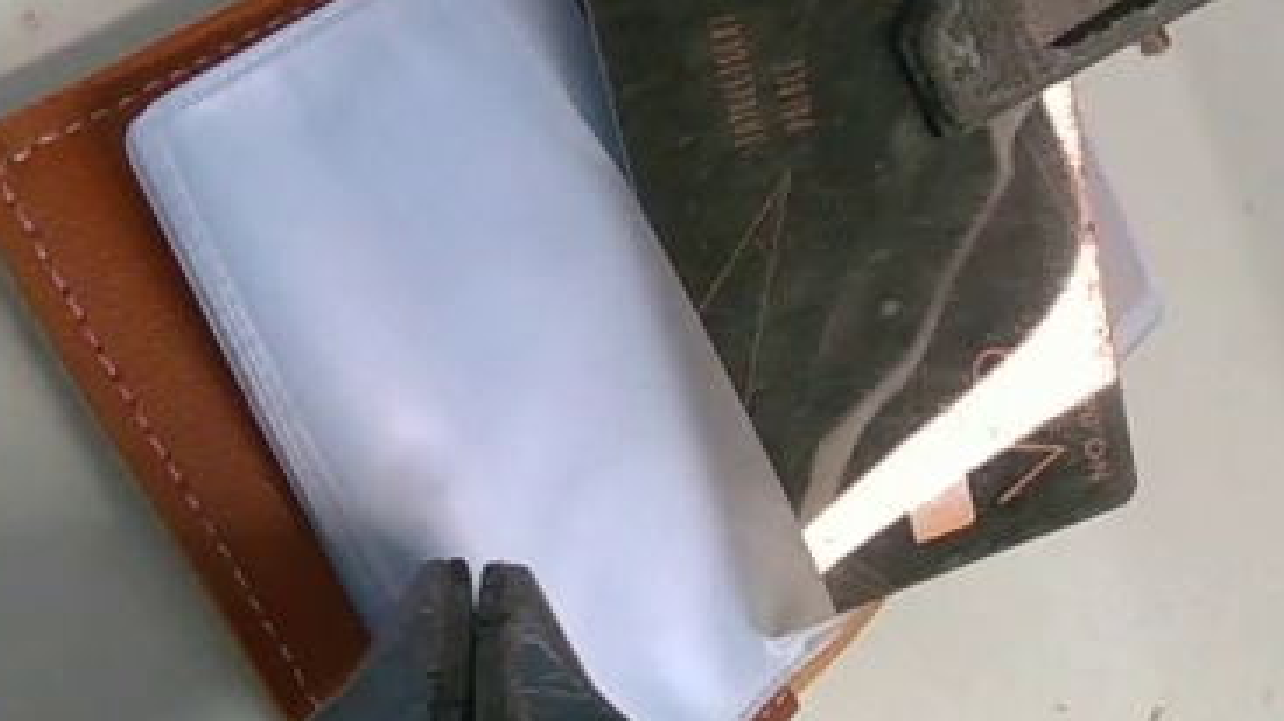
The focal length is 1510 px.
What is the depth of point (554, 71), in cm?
16.8
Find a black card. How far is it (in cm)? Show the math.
Pixel: (879, 243)
Edges: (683, 280), (1076, 144)
Size in pixels = √((1076 − 683)² + (280 − 144)²) = 416 px
True size ≈ 5.1 cm
Depth = focal length × true size ÷ size in pixels = 1510 × 5.1 ÷ 416 = 18.5 cm
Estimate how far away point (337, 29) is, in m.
0.15
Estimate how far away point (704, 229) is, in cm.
17.2
